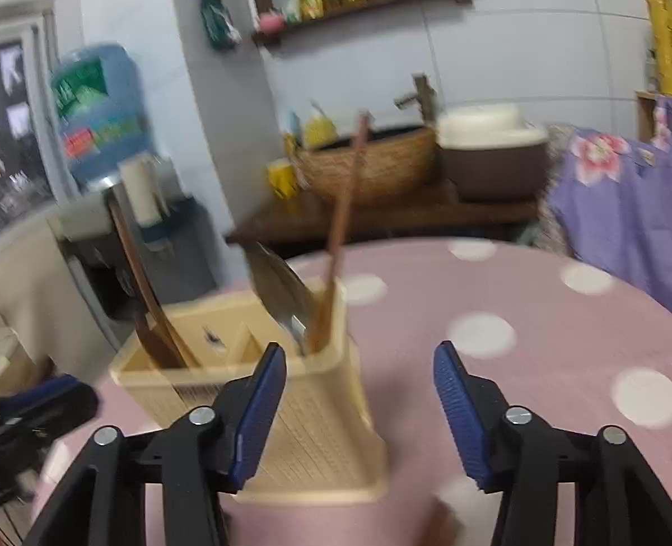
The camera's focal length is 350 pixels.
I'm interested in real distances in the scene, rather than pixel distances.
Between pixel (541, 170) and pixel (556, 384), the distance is 0.483 meters.
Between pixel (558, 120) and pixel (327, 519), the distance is 1.162 meters.
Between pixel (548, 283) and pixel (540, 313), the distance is 0.064 meters.
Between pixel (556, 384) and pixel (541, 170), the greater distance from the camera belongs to pixel (541, 170).
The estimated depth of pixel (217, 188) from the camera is 0.911 meters.
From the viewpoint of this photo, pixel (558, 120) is 0.844 meters away.
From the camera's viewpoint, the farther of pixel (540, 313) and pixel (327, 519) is pixel (540, 313).
